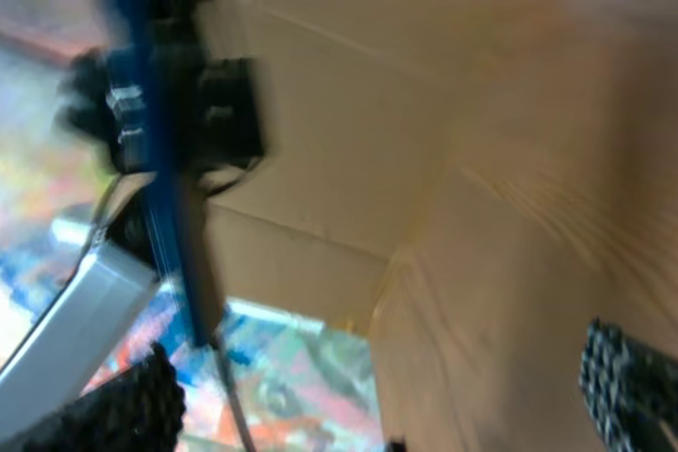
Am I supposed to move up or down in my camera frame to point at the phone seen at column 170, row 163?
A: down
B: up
B
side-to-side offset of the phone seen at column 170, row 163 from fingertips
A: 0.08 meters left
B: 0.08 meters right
A
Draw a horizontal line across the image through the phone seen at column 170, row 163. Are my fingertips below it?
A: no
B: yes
B
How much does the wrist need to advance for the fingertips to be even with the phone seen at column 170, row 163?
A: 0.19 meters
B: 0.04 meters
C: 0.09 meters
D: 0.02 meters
C
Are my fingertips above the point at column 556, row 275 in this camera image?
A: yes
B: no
B
